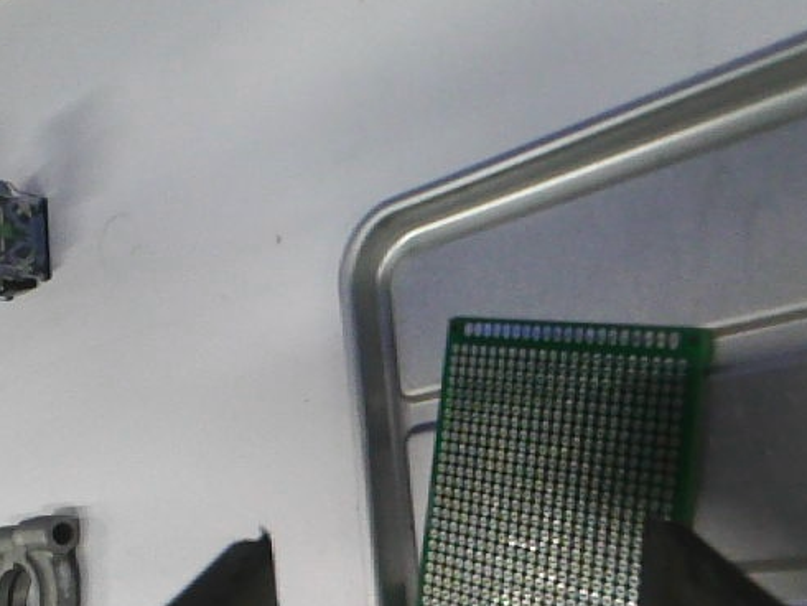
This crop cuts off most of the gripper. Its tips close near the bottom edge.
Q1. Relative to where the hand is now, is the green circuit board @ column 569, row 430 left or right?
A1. Right.

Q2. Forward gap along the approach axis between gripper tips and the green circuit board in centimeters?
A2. 5.7 cm.

